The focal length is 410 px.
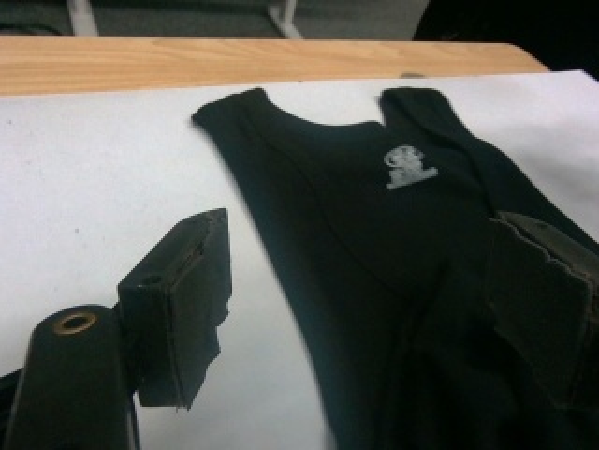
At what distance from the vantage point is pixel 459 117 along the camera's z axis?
32.9 centimetres

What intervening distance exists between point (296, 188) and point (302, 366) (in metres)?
0.095

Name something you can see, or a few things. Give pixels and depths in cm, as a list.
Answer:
- pale logo (410,167): 24.6 cm
- white sheet (55,188): 19.4 cm
- black vest (365,244): 21.1 cm

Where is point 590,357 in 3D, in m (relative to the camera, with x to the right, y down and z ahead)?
(0.050, 0.023, 0.067)

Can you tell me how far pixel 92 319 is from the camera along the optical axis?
6.9cm

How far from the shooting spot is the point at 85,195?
0.639ft

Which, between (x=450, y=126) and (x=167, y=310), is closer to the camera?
(x=167, y=310)

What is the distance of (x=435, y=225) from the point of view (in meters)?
0.232

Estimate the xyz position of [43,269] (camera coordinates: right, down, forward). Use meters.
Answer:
(-0.102, 0.018, 0.168)

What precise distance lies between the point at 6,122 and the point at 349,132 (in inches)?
7.30

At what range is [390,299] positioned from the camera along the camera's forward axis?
19.2 centimetres

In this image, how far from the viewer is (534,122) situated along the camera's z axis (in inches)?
14.01

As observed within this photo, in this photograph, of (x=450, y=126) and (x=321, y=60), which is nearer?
(x=450, y=126)

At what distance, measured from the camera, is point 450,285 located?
19.8cm

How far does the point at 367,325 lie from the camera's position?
7.10 inches

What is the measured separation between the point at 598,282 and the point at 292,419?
11.9 cm

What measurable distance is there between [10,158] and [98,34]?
1.439 meters

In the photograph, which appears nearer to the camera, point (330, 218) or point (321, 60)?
point (330, 218)
